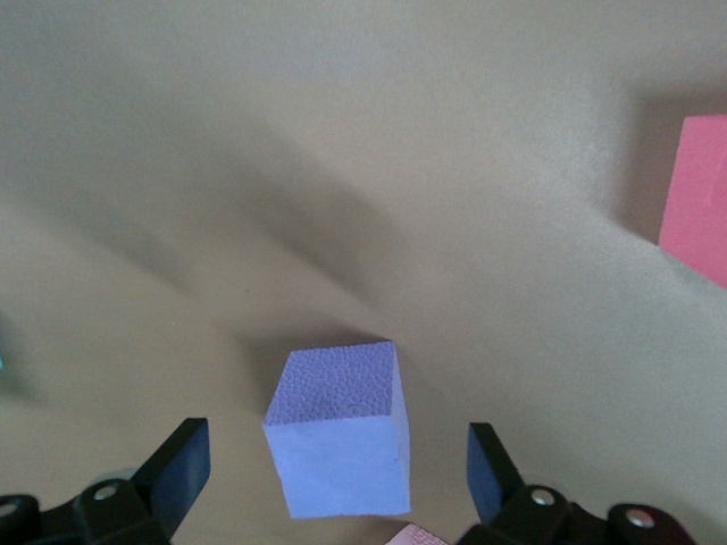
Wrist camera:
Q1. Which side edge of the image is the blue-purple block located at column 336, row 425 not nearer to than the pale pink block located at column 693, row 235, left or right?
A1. right

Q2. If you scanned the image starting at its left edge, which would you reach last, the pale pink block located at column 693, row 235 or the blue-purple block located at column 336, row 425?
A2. the pale pink block

